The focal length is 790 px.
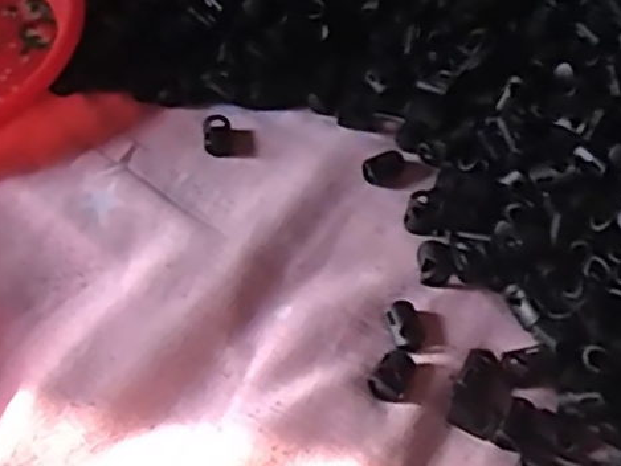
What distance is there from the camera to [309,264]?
361mm

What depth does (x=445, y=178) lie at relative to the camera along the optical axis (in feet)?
1.26

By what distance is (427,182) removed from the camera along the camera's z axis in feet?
1.27

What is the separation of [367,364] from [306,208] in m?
0.08

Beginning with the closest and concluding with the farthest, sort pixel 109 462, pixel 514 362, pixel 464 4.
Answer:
pixel 109 462
pixel 514 362
pixel 464 4

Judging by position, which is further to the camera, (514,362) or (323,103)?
(323,103)

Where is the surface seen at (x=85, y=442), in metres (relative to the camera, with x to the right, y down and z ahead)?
(-0.087, 0.081, 0.304)

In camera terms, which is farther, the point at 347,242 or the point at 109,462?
the point at 347,242

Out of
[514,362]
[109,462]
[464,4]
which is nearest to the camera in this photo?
[109,462]

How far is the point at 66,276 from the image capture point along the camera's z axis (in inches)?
13.60

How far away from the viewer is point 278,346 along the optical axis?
1.092 ft

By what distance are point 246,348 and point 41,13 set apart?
0.23 m

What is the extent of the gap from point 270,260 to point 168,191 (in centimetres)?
6.2

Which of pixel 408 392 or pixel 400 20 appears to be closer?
pixel 408 392

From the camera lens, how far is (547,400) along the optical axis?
1.070 feet

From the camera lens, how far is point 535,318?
34.3 cm

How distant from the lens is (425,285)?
1.159 ft

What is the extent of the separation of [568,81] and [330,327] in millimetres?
173

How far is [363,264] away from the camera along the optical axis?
36.3cm

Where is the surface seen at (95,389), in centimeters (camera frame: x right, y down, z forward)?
(-8.6, 6.2, 31.2)

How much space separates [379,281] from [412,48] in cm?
14.0

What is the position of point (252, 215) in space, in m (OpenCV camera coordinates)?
(-0.028, -0.009, 0.370)

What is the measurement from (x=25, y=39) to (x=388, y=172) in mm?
208
